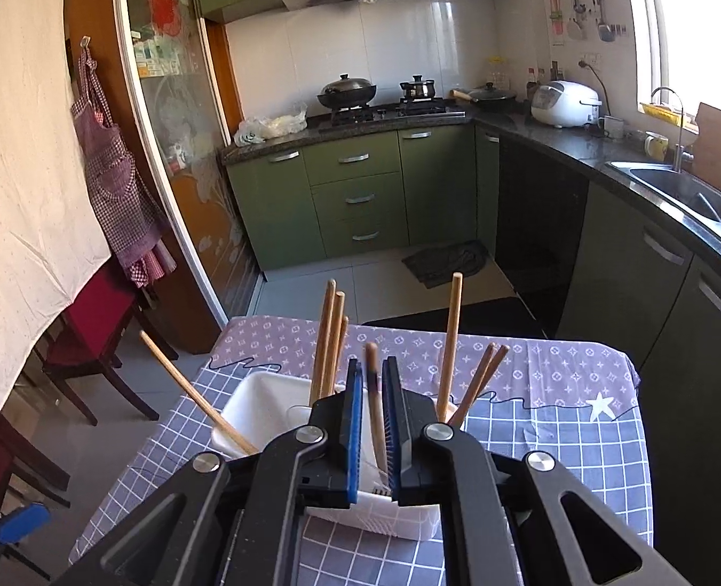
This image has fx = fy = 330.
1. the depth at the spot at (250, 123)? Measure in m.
1.572
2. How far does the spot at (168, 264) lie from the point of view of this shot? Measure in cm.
117.8
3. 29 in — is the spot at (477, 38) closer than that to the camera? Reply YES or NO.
NO.
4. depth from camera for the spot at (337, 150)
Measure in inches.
58.9
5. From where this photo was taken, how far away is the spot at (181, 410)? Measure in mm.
388
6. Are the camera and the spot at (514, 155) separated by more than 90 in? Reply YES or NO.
NO.
